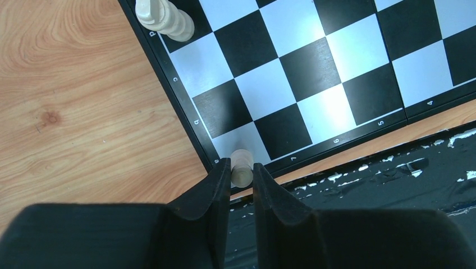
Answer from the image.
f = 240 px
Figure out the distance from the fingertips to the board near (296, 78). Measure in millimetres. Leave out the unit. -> 68
